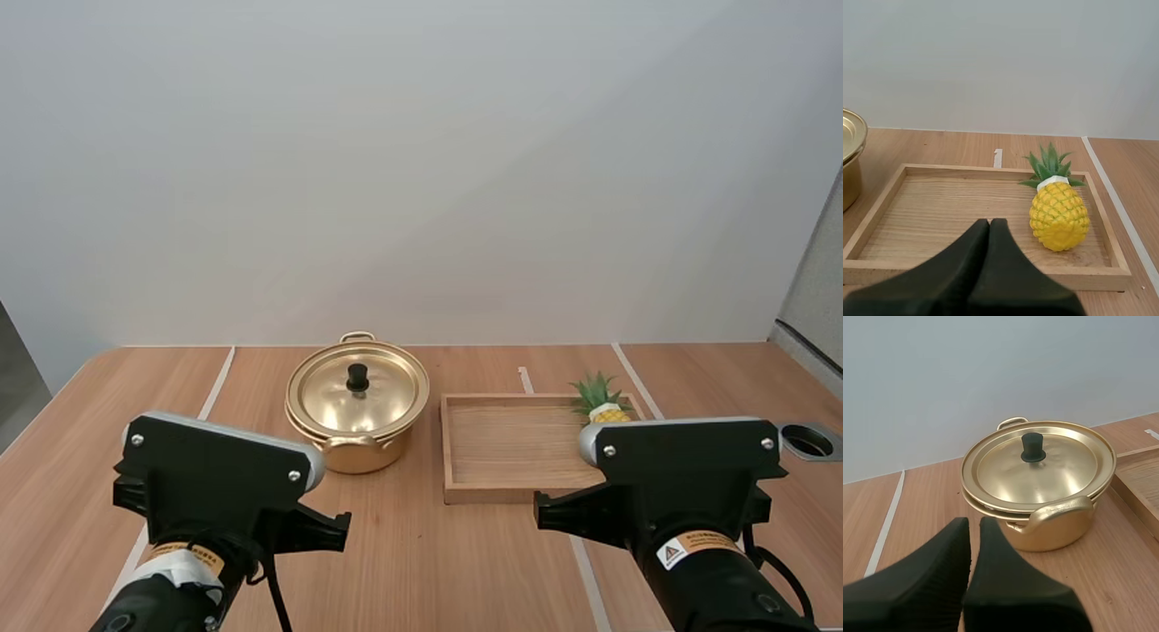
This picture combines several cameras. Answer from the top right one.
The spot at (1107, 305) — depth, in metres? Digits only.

0.217

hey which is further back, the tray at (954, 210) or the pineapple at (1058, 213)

tray

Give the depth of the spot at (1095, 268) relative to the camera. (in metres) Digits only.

0.223

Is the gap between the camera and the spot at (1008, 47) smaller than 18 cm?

No.

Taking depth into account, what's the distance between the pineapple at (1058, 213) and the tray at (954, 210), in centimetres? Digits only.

13.2

